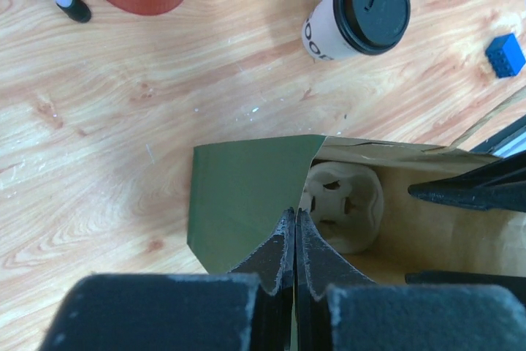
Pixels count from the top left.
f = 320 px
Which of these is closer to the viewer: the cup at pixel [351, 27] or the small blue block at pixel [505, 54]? I'd say the cup.
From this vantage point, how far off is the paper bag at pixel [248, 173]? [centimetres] It's about 21.0 cm away.
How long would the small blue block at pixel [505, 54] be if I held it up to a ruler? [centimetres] Approximately 7.5 cm.
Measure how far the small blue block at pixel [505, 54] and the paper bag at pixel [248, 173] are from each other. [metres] The distance is about 0.552 m.
